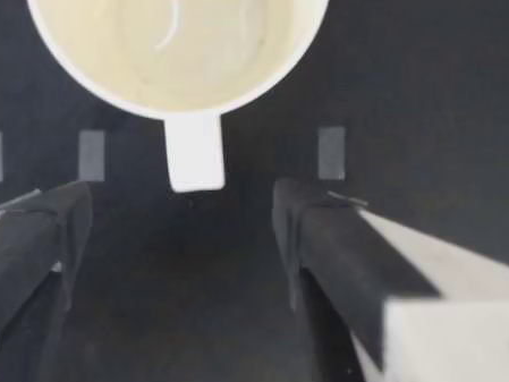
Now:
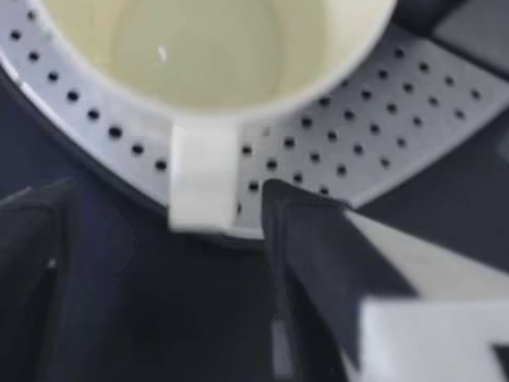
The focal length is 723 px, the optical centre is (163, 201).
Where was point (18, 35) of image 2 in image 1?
out of view
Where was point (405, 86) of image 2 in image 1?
out of view
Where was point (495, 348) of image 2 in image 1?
on the gripper
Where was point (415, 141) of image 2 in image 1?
out of view
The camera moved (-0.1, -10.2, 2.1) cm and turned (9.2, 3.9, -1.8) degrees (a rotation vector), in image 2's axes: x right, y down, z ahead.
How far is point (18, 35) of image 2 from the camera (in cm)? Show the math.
In image 1: out of view, so can't triangulate
Depth ≈ 23.5 cm
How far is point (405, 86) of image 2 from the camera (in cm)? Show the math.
In image 1: out of view, so can't triangulate
Depth ≈ 23.4 cm
